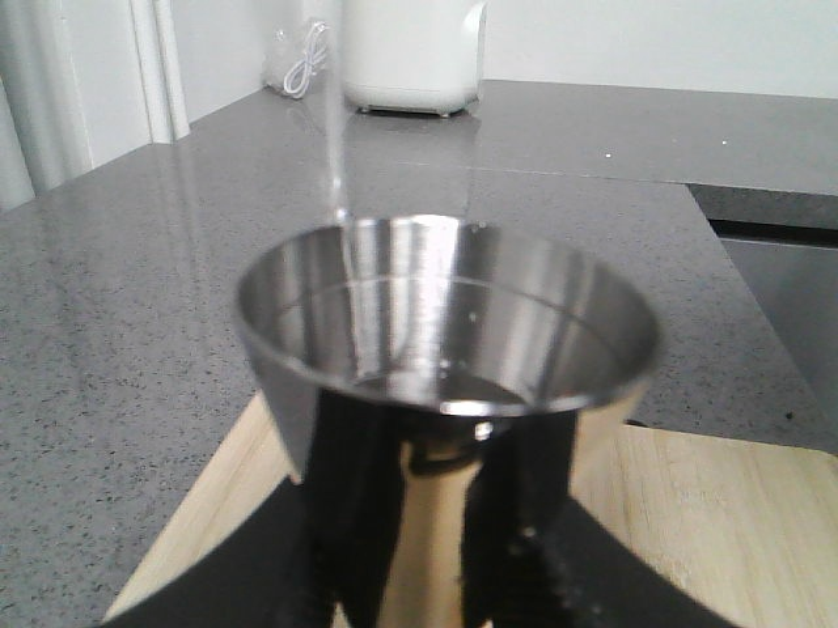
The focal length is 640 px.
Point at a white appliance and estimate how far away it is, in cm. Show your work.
Pixel: (413, 52)
Opposite edges: (342, 58), (481, 58)
Apparent size = 481 - 342 = 139 px
Real size ≈ 20.1 cm
Depth = focal length * real size / apparent size = 640 * 20.1 / 139 = 92.5 cm
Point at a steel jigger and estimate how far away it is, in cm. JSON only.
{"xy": [445, 327], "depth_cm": 9.3}
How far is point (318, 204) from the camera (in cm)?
62.0
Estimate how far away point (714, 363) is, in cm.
39.6
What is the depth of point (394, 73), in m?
0.913
